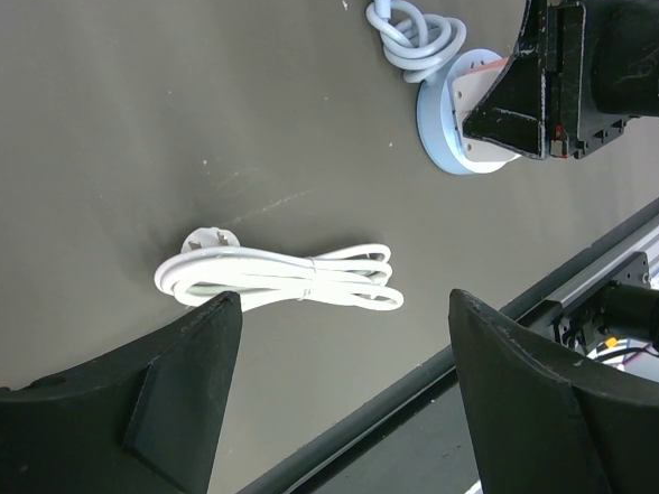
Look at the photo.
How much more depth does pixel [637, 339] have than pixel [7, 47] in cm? ~26.1 cm
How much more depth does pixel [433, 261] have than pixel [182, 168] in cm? ~11.4 cm
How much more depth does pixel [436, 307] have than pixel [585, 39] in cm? ~18.1 cm
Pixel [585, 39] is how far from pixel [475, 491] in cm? ~42.4 cm
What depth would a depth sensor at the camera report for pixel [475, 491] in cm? ~44.4 cm
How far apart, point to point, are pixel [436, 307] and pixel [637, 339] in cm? ~27.6 cm
